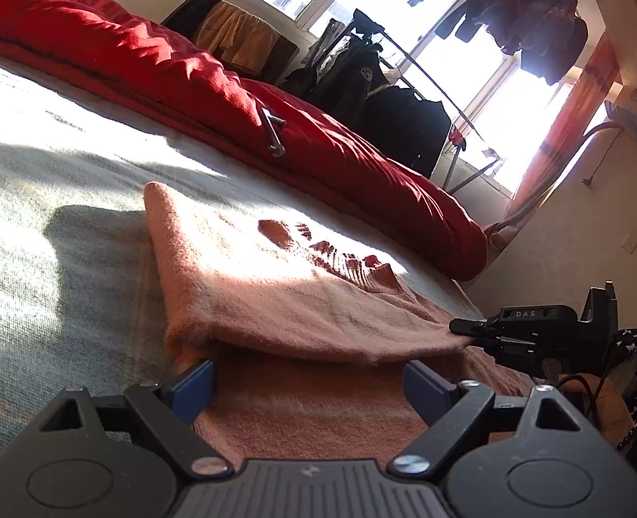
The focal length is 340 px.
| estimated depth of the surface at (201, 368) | 12.1 centimetres |
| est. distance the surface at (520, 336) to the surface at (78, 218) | 39.9 centimetres |
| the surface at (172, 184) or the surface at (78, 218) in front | the surface at (78, 218) |
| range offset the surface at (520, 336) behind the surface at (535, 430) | 24.1 centimetres |
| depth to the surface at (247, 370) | 16.6 centimetres |
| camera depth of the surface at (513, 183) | 206.4 centimetres |
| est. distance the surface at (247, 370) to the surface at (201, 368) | 4.8 centimetres |
